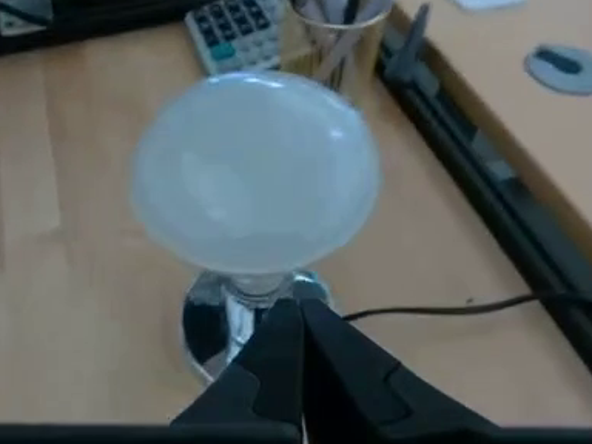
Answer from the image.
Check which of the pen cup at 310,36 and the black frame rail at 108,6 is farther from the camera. The black frame rail
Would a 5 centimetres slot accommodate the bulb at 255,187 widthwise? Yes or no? No
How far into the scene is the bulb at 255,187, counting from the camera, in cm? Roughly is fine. 19 centimetres
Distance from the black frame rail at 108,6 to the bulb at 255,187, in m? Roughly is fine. 0.41 metres
